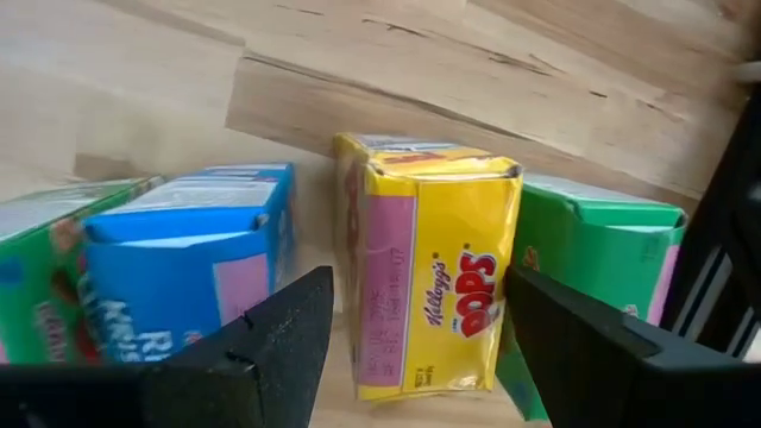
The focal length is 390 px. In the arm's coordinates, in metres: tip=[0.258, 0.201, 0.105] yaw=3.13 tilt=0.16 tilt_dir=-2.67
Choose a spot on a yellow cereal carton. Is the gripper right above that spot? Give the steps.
Yellow cereal carton: at (429, 192)
Where the gripper would land: (425, 280)
Error right in the picture ≈ -0.001 m
Error up in the picture ≈ 0.027 m
Picture right, in the arm's axes = (cos(yaw), sin(yaw)) = (cos(3.13), sin(3.13)) = (-1.000, 0.012)
Picture up, in the arm's axes = (-sin(yaw), cos(yaw)) = (-0.012, -1.000)
Move = error right × picture right + error up × picture up = -0.001 × (-1.000, 0.012) + 0.027 × (-0.012, -1.000) = (0.001, -0.027) m
Target = tip + move = (0.258, 0.201) + (0.001, -0.027) = (0.259, 0.174) m
Distance to move = √(0.001² + (-0.027)²) = 0.027 m
Lined up (within 0.02 m)? 0.027 ≥ 0.02, so no
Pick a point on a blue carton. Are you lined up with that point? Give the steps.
Blue carton: at (188, 251)
Where the gripper would land: (425, 280)
Error right in the picture ≈ -0.058 m
Error up in the picture ≈ 0.015 m
Picture right, in the arm's axes = (cos(yaw), sin(yaw)) = (cos(3.13), sin(3.13)) = (-1.000, 0.012)
Picture up, in the arm's axes = (-sin(yaw), cos(yaw)) = (-0.012, -1.000)
Move = error right × picture right + error up × picture up = -0.058 × (-1.000, 0.012) + 0.015 × (-0.012, -1.000) = (0.058, -0.016) m
Target = tip + move = (0.258, 0.201) + (0.058, -0.016) = (0.316, 0.185) m
Distance to move = √(0.058² + (-0.016)²) = 0.060 m
Lined up (within 0.02 m)? 0.060 ≥ 0.02, so no
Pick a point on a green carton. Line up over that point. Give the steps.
Green carton: at (598, 237)
Where the gripper would land: (425, 280)
Error right in the picture ≈ 0.047 m
Error up in the picture ≈ 0.013 m
Picture right, in the arm's axes = (cos(yaw), sin(yaw)) = (cos(3.13), sin(3.13)) = (-1.000, 0.012)
Picture up, in the arm's axes = (-sin(yaw), cos(yaw)) = (-0.012, -1.000)
Move = error right × picture right + error up × picture up = 0.047 × (-1.000, 0.012) + 0.013 × (-0.012, -1.000) = (-0.047, -0.012) m
Target = tip + move = (0.258, 0.201) + (-0.047, -0.012) = (0.211, 0.189) m
Distance to move = √((-0.047)² + (-0.012)²) = 0.049 m
Lined up to begin with (within 0.02 m)? 0.049 ≥ 0.02, so no
